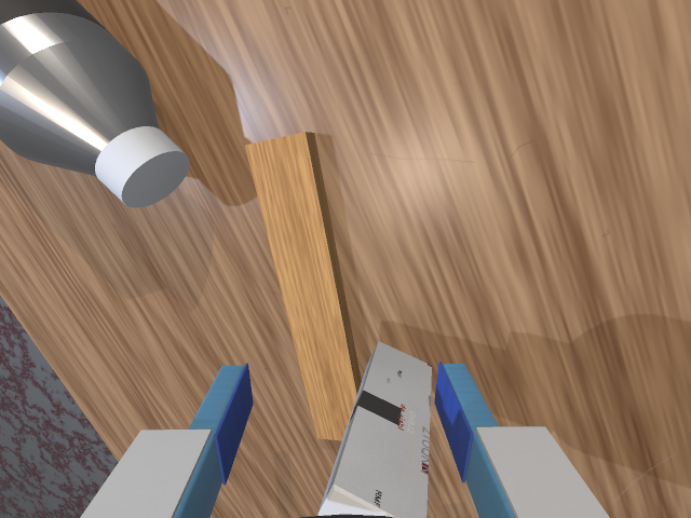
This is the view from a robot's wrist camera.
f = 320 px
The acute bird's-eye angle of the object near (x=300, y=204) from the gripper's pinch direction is 80 deg.
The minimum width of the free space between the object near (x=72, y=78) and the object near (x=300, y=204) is 0.9 inches.
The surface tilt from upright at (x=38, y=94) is 53 deg.
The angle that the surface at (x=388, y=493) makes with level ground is 90 deg.
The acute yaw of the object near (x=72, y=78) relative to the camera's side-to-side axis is 42 deg.
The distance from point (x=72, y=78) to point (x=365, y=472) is 6.1 inches.
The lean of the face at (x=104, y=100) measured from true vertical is 27 deg.
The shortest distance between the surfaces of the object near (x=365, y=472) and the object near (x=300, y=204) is 0.2 inches.
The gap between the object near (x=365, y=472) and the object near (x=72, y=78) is 4.5 inches.
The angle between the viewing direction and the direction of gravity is 24 deg.
